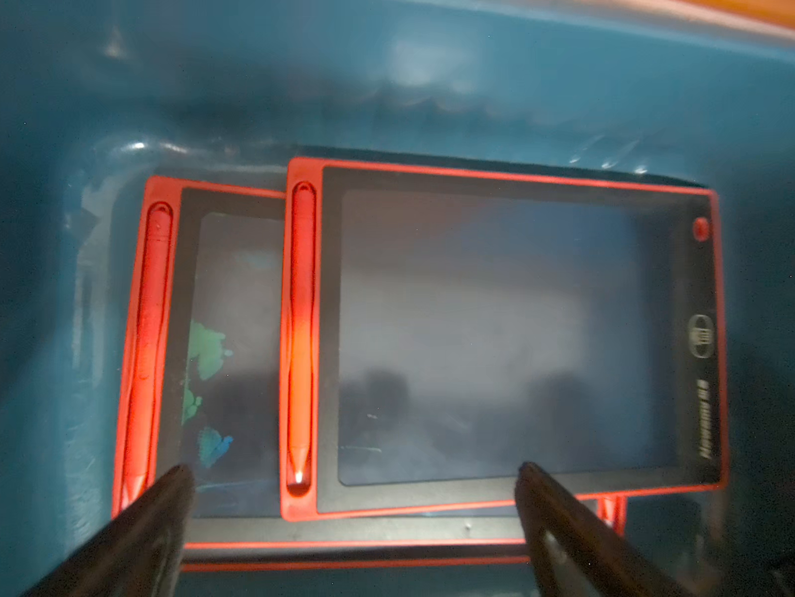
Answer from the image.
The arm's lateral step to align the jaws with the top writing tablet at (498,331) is 7.4 cm to the right.
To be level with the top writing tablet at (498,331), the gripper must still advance 8.3 cm.
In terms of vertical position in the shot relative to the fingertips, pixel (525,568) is further down.
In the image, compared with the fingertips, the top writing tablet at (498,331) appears higher.
